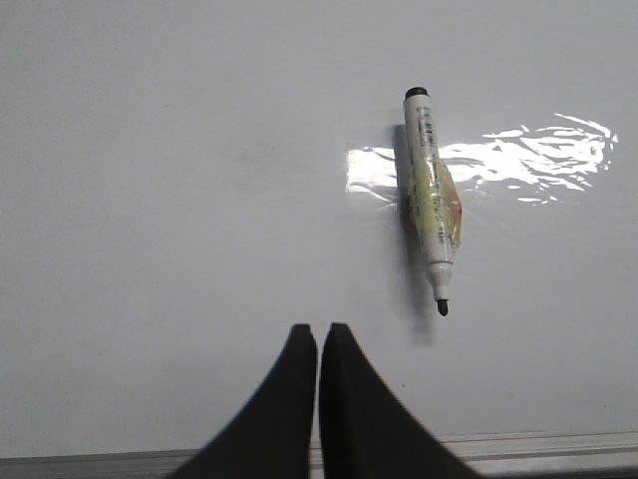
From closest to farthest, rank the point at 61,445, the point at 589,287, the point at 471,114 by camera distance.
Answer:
the point at 61,445 < the point at 589,287 < the point at 471,114

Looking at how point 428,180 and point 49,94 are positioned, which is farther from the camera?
point 49,94

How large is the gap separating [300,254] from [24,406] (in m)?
0.154

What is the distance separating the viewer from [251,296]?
26.2cm

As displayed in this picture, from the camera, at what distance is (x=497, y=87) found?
0.312 metres

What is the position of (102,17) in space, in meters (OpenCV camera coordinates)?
(-0.143, -0.133, 0.327)

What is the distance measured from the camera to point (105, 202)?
0.280m

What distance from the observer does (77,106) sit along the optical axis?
11.90 inches

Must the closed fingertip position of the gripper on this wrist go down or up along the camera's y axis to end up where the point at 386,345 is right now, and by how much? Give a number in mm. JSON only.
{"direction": "down", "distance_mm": 32}

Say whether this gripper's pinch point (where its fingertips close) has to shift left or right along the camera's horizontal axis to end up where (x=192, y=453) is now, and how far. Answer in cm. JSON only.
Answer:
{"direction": "left", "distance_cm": 6.0}

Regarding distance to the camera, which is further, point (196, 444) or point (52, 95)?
point (52, 95)

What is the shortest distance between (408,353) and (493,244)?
7.8 centimetres

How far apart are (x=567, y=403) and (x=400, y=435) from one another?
215mm

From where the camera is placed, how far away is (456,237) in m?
0.262

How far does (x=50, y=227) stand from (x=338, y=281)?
0.162m

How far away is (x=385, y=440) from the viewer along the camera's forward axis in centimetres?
7.0

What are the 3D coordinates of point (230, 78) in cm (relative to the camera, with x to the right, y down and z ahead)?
(-5.6, -8.9, 31.1)

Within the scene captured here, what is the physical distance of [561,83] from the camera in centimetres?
31.4

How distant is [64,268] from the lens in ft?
0.872

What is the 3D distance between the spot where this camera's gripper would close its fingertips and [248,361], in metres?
0.144

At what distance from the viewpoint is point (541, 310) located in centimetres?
26.1

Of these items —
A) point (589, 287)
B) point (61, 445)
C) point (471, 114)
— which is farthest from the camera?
point (471, 114)

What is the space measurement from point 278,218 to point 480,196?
0.385 ft

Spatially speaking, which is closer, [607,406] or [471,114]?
[607,406]

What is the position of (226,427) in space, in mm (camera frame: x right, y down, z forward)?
(-14, 31, 73)

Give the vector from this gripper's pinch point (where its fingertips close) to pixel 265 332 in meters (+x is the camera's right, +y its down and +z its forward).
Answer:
(-0.028, 0.026, 0.139)

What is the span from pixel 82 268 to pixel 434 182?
194mm
